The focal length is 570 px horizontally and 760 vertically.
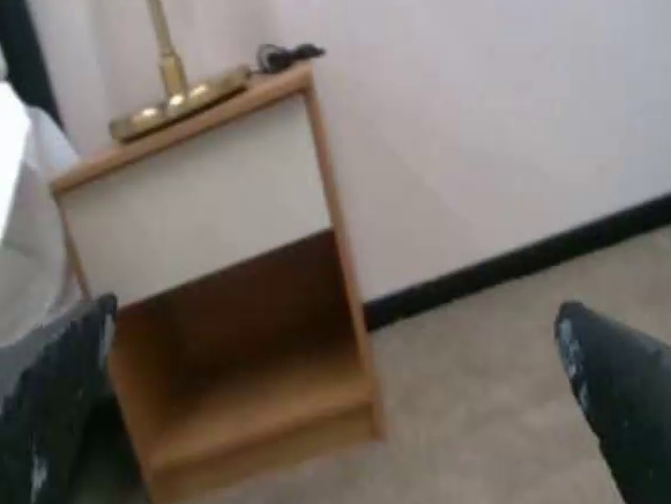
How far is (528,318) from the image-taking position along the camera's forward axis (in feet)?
3.358

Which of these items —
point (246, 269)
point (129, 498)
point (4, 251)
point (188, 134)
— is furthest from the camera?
point (246, 269)

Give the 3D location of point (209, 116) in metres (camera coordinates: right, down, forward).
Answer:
(-0.169, -0.135, 0.755)

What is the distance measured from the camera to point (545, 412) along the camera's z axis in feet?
2.649

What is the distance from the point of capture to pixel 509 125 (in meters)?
1.091

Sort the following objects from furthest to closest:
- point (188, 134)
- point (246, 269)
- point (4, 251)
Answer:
point (246, 269) > point (188, 134) > point (4, 251)

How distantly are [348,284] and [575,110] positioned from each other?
0.548 metres

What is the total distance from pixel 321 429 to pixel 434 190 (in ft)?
1.428

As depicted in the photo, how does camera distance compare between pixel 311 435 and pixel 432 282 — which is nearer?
pixel 311 435

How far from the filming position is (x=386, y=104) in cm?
107.9

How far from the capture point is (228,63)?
1059 millimetres

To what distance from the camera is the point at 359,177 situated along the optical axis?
3.629ft

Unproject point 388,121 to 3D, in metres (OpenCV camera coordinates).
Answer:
(0.097, -0.181, 1.086)

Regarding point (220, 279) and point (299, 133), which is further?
point (220, 279)

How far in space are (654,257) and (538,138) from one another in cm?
26.1

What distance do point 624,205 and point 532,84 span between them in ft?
0.839

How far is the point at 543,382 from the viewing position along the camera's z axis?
86.6 cm

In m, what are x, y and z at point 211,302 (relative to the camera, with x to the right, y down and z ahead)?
(-0.250, 0.076, 1.121)

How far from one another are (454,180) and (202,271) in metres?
0.533

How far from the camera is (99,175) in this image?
763 millimetres

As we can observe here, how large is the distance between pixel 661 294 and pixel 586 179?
0.741 ft

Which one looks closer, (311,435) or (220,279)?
(311,435)

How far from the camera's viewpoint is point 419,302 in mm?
1153
